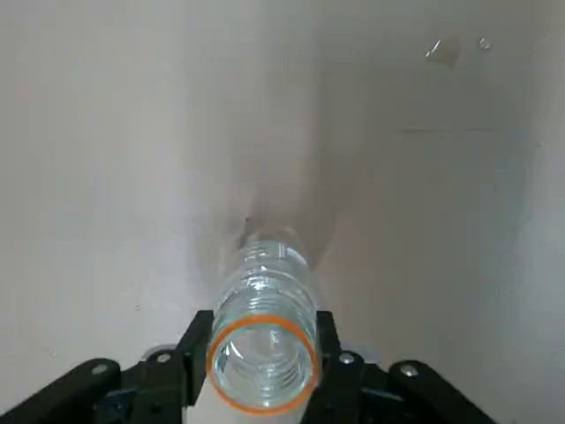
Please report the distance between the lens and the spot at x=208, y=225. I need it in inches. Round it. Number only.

9

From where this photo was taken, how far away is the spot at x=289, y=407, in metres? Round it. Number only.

0.13

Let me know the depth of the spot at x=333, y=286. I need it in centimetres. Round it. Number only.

23

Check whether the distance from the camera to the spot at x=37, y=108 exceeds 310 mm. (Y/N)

N

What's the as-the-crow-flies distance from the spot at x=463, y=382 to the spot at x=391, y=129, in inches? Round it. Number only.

7

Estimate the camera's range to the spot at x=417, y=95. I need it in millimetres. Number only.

212

